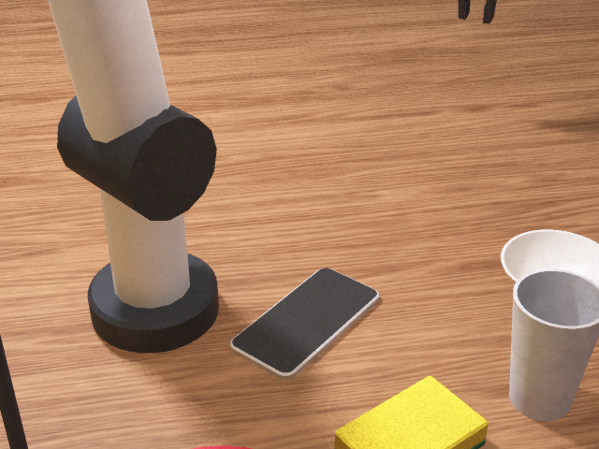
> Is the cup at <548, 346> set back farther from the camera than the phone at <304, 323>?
No.
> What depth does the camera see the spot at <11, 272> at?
93.5 cm.
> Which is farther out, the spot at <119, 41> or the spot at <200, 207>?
The spot at <200, 207>.
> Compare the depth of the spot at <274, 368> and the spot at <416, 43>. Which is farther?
The spot at <416, 43>.
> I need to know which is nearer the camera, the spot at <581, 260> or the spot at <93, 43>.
The spot at <93, 43>.
